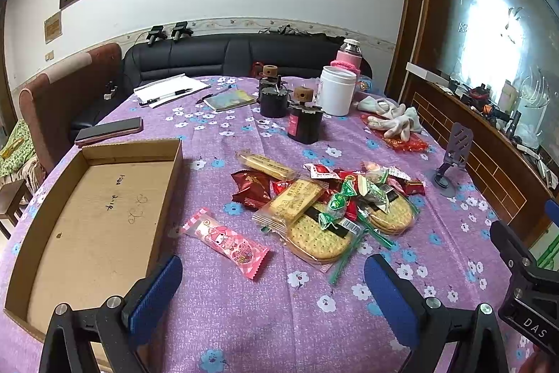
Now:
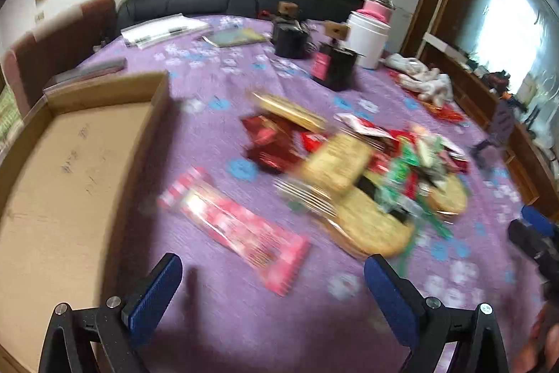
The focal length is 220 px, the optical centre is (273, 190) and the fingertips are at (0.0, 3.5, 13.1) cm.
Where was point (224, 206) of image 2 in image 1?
[221, 230]
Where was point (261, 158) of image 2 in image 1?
[245, 202]
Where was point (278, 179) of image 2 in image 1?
[255, 214]
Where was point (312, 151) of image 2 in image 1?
[278, 193]
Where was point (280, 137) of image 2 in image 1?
[255, 186]
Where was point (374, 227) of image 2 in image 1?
[317, 241]
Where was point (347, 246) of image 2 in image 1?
[299, 253]
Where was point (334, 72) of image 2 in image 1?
[303, 129]
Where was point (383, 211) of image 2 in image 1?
[323, 229]
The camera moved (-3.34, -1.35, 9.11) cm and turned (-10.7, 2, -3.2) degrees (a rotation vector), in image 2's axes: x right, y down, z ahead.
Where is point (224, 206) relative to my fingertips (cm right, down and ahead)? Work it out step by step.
Same point in image 1: (221, 230)
Lens distortion: small
Corrected for the turn = (221, 230) rotated by (10.7, -2, 3.2) degrees = (213, 186)
Disparity in y = 186 - 206 = -20 px
Pixels from centre = 186 - 190 = -4 px
Depth = (focal length · move down - pixels from centre · move ahead) / disparity = (220 · (-1.35) - (-4) · 9.11) / (-20) = (-297 - (-36.44)) / (-20) = -260.56 / (-20) = 13.0 cm
Right of the camera = (x - centre x) · depth / focal length = (224 - 273) · 13.0 / 220 = -2.9 cm
Down from the camera = (y - centre y) · depth / focal length = (206 - 190) · 13.0 / 220 = 0.9 cm
From the fingertips = (right, down, depth) - fingertips = (-2.9, 0.9, 13.0) - (0.0, 3.5, 13.1) = (-2.9, -2.6, -0.1) cm
Would closing now pinch that exact spot? no
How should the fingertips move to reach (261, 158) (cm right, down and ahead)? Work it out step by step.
Same point in image 1: (245, 202)
Lens distortion: small
Corrected for the turn = (245, 202) rotated by (10.7, -2, 3.2) degrees = (237, 159)
Disparity in x = 237 - 261 = -24 px
Pixels from centre = 237 - 273 = -36 px
Depth = (focal length · move right - pixels from centre · move ahead) / disparity = (220 · (-3.34) - (-36) · 9.11) / (-24) = (-734.8 - (-327.96)) / (-24) = -406.84 / (-24) = 17.0 cm
Right of the camera = (x - centre x) · depth / focal length = (261 - 273) · 17.0 / 220 = -0.9 cm
Down from the camera = (y - centre y) · depth / focal length = (158 - 190) · 17.0 / 220 = -2.5 cm
From the fingertips = (right, down, depth) - fingertips = (-0.9, -2.5, 17.0) - (0.0, 3.5, 13.1) = (-0.9, -6.0, 3.9) cm
Would closing now pinch that exact spot? no
